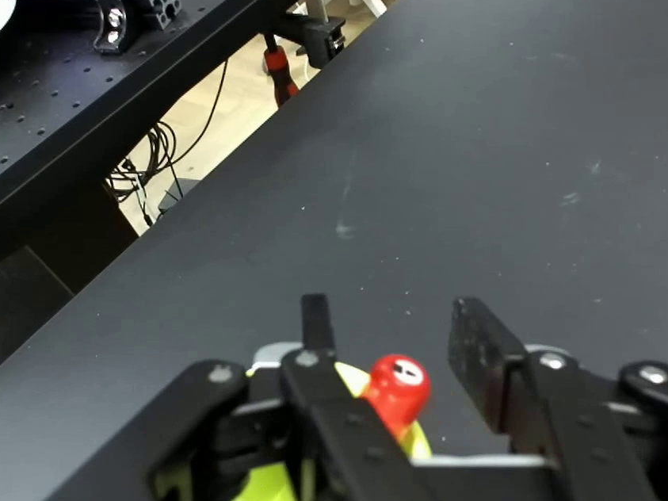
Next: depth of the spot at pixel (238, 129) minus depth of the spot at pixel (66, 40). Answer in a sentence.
Relative to the spot at pixel (66, 40), the spot at pixel (238, 129) is further back by 121.5 centimetres.

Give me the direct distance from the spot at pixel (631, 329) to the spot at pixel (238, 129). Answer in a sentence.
The vector from the spot at pixel (631, 329) to the spot at pixel (238, 129) has a length of 148.7 centimetres.

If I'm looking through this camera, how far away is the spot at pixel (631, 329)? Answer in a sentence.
The range from the camera to the spot at pixel (631, 329) is 28.5 centimetres.

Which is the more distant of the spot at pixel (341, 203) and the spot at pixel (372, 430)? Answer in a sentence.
Looking at the spot at pixel (341, 203) and the spot at pixel (372, 430), the one further back is the spot at pixel (341, 203).

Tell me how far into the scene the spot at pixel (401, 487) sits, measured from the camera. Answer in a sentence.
The camera sees the spot at pixel (401, 487) at a depth of 8.0 centimetres.

